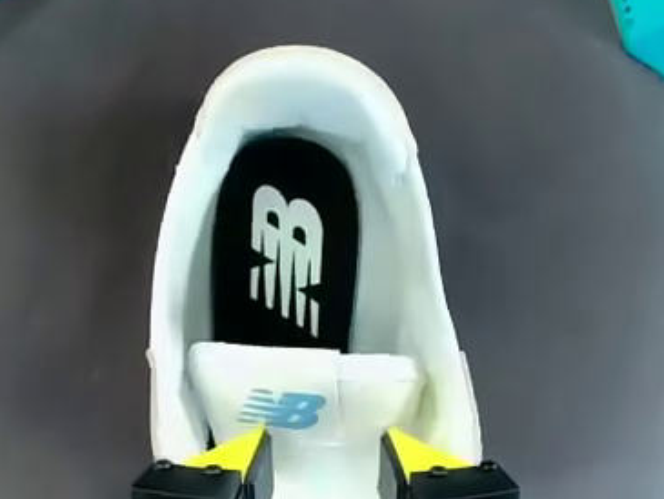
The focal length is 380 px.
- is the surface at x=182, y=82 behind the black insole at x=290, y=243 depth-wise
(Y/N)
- Y
